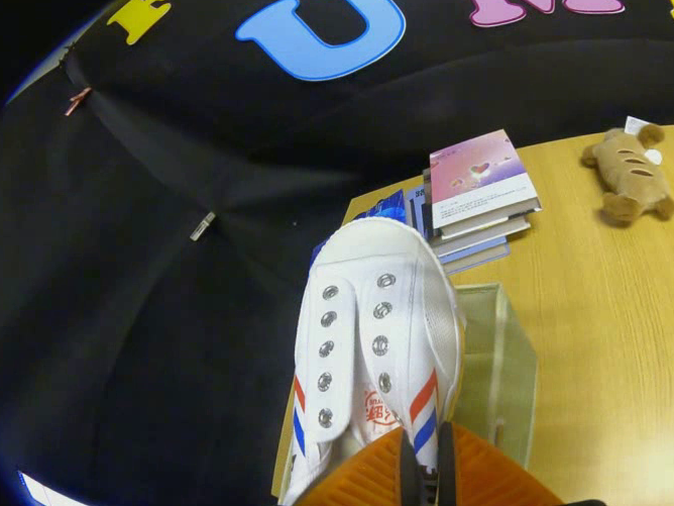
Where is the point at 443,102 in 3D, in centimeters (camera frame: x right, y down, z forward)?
(20.4, -39.0, 64.0)

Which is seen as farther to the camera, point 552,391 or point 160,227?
point 160,227

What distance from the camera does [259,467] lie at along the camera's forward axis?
0.81 metres

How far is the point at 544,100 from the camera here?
542mm

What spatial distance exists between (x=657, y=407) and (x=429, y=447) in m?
0.31

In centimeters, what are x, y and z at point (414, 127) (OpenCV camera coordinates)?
(15.9, -34.1, 71.5)

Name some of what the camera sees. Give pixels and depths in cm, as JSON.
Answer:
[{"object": "white shoe", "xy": [372, 336], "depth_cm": 13.6}]

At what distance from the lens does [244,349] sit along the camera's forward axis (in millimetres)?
972

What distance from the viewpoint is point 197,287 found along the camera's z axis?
0.94 meters

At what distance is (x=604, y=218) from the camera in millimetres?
389

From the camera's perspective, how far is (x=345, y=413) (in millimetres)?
116

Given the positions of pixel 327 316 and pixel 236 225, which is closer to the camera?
pixel 327 316

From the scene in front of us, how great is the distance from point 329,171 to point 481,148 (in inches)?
17.70

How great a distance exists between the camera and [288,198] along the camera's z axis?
40.05 inches

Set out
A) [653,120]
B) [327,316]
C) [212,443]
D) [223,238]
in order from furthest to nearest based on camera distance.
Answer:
[223,238] → [212,443] → [653,120] → [327,316]

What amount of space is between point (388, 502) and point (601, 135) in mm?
813

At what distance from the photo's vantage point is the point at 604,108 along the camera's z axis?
487 mm

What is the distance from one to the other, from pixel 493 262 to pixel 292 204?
704 mm
